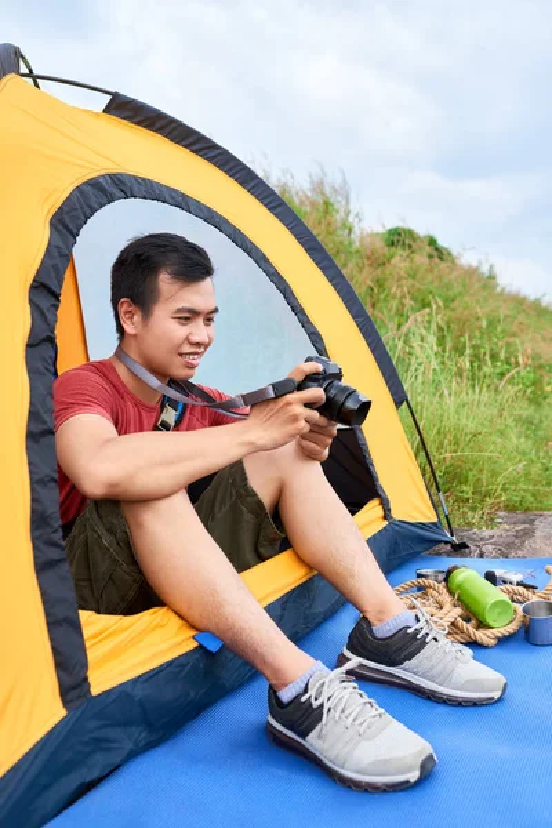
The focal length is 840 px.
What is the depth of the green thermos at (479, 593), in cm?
193.7
